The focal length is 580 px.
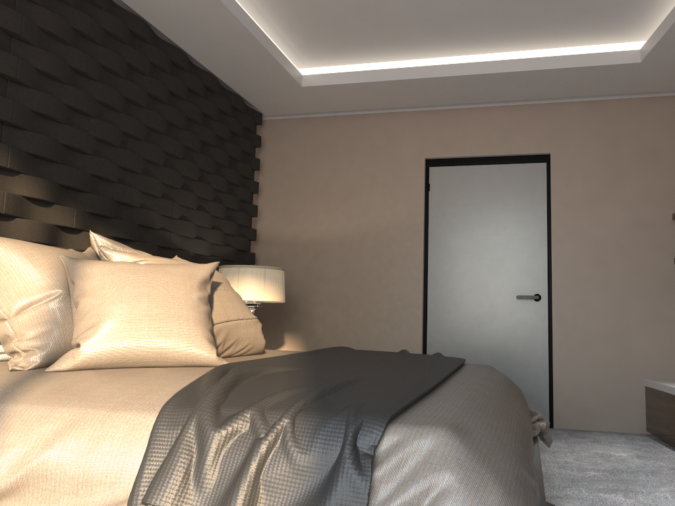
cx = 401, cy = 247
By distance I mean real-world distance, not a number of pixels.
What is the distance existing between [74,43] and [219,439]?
252 cm

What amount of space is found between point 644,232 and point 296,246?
2.76 metres

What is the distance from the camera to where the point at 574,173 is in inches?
176

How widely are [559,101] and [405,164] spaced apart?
1318 millimetres

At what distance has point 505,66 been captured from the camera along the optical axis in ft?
13.2

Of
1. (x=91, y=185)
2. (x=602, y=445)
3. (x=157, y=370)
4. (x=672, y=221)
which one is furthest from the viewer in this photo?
(x=672, y=221)

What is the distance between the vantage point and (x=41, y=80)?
2713mm

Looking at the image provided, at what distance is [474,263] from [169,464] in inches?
140

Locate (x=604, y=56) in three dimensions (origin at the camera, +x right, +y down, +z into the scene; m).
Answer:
(1.37, -1.28, 3.90)

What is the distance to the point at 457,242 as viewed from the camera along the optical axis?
4662 millimetres

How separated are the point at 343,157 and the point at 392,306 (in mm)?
1322

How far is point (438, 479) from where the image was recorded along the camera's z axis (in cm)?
115

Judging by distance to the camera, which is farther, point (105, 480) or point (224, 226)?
point (224, 226)

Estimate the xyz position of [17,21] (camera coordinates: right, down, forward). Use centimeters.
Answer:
(-168, -99, 255)

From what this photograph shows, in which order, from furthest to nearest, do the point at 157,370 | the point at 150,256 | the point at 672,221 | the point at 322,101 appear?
the point at 322,101, the point at 672,221, the point at 150,256, the point at 157,370

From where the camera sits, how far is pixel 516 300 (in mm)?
4507

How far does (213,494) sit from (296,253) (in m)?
3.75

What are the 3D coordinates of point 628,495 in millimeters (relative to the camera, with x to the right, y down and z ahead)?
(1043, 1143, 2665)

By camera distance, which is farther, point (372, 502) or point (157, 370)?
point (157, 370)

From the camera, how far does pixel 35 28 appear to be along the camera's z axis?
265 centimetres

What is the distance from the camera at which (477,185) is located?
4.68 metres

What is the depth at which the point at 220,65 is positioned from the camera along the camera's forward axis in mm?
4020

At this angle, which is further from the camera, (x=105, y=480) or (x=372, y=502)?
(x=105, y=480)
